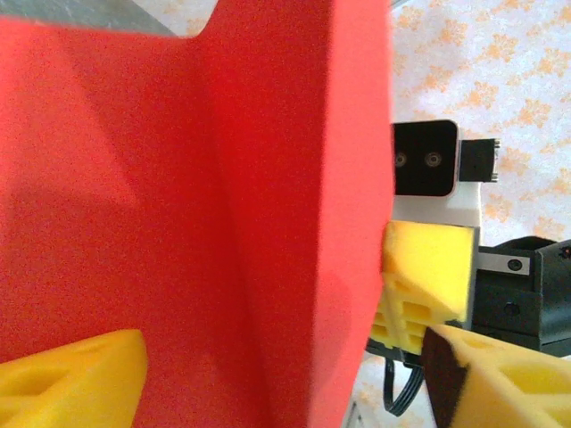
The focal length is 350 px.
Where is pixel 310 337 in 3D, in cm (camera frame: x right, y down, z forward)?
(0.8, 3.3, 9.4)

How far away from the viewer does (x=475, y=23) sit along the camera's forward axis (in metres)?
0.680

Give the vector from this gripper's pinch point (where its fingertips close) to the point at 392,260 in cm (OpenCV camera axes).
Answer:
(3.4, -2.0, 1.9)

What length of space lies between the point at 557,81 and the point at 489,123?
0.413 feet

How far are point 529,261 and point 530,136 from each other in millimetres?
606

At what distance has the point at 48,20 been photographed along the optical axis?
1.182ft

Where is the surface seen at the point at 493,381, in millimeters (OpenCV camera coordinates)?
(39, 30, 64)

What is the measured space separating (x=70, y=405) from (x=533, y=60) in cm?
83.4

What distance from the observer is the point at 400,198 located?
200 mm

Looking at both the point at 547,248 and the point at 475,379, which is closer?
the point at 475,379

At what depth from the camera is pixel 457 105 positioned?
2.258 ft

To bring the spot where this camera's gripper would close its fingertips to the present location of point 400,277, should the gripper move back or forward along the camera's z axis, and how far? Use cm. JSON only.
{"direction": "forward", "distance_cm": 1.9}

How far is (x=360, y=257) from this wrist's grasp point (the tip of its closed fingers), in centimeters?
3.3

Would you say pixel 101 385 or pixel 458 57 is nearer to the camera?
pixel 101 385

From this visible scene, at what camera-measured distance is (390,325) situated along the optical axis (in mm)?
137

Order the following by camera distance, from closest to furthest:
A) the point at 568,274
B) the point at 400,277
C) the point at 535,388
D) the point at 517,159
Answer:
the point at 535,388
the point at 400,277
the point at 568,274
the point at 517,159

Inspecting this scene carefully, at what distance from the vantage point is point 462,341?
0.258 feet

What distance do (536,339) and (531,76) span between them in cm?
68.1

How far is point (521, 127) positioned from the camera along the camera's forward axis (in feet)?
2.124

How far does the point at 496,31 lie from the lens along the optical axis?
26.23 inches

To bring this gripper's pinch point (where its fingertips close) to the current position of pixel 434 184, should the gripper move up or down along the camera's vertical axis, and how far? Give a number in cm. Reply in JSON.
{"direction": "up", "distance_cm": 5.2}

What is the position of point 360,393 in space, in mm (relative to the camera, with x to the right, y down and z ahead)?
(168, 378, 736)

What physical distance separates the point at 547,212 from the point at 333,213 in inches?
28.21

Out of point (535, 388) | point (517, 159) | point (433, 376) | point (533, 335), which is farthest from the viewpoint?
point (517, 159)

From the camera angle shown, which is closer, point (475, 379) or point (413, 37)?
point (475, 379)

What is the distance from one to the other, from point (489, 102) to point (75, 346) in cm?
77.9

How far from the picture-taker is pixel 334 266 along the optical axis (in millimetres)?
94
